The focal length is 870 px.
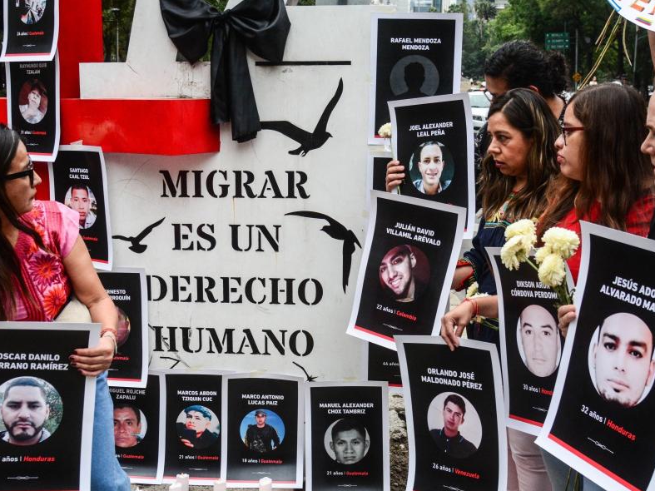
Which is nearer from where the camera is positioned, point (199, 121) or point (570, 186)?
point (570, 186)

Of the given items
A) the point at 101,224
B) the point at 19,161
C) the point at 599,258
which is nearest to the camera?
the point at 599,258

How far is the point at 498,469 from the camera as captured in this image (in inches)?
136

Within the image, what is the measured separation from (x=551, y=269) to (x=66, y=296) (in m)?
1.55

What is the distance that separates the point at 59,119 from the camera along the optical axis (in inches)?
162

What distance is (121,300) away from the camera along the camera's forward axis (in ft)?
13.6

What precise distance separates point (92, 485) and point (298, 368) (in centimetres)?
149

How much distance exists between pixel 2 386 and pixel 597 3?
160 ft

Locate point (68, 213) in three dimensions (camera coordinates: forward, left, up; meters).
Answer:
(2.94, 0.88, 0.11)

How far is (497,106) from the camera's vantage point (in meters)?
3.42

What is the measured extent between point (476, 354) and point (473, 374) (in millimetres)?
93

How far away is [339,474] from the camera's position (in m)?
4.13

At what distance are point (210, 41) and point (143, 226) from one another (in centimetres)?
103

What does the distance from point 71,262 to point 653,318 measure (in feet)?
5.85

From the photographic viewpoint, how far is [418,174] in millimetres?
3644

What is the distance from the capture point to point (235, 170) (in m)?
4.11

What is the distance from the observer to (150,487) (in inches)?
167

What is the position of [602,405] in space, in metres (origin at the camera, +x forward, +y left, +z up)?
(2.28, -0.71, -0.41)

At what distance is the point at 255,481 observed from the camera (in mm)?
4192

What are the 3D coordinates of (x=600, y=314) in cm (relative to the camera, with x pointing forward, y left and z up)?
(229, -71, -18)

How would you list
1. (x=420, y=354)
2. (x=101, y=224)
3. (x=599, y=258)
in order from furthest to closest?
(x=101, y=224) → (x=420, y=354) → (x=599, y=258)

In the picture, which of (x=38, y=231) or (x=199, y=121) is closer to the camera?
(x=38, y=231)
